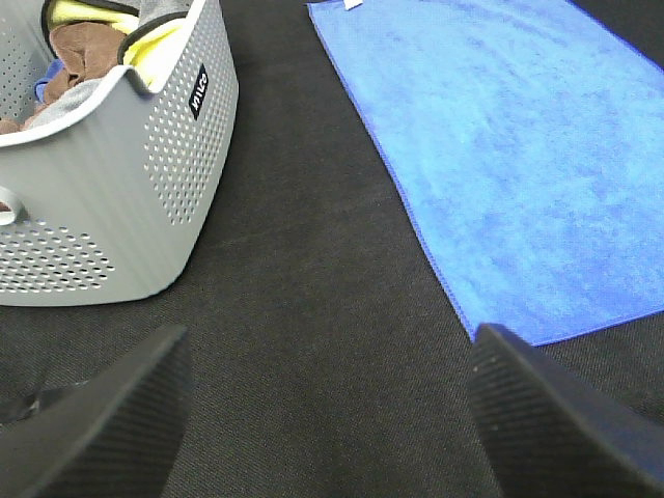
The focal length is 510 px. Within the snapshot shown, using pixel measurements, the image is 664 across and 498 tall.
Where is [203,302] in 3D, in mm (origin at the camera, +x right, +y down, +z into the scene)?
(-108, 65, 437)

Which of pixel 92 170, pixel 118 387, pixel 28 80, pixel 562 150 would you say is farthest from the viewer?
pixel 28 80

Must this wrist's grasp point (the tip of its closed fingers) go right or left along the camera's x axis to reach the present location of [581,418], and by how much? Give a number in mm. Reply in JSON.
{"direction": "right", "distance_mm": 38}

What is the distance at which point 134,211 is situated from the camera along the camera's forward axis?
1.245 feet

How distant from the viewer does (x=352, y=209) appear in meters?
0.484

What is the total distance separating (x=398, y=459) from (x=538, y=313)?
0.152 metres

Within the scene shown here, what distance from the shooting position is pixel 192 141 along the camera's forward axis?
45.4cm

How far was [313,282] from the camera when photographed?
0.436 metres

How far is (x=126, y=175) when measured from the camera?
1.188 feet

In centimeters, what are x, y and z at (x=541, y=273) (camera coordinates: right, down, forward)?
(16.9, 3.8, 41.3)

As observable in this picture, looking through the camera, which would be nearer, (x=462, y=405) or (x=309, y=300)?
(x=462, y=405)

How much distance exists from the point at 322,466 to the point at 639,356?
0.232 meters

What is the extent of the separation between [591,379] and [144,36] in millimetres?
557

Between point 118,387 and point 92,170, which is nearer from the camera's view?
point 118,387

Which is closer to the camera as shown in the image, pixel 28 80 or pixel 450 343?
pixel 450 343

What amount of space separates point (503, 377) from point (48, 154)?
309 mm

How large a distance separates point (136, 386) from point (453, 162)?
0.454 metres

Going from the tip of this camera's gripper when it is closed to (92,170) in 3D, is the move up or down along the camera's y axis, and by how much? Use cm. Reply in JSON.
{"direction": "up", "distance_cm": 6.8}

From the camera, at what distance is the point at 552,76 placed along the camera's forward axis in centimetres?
57.1

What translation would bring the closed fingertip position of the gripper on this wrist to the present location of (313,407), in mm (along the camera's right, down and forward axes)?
(-12, 97, 246)

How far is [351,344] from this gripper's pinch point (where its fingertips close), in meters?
0.280

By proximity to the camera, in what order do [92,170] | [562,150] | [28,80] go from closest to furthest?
[92,170], [562,150], [28,80]

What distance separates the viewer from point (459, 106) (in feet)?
1.836

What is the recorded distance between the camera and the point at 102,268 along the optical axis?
15.82 inches

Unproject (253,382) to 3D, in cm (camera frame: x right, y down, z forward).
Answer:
(-5.7, 11.7, 38.5)

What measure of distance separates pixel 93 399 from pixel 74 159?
0.929ft

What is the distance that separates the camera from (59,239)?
1.229 ft
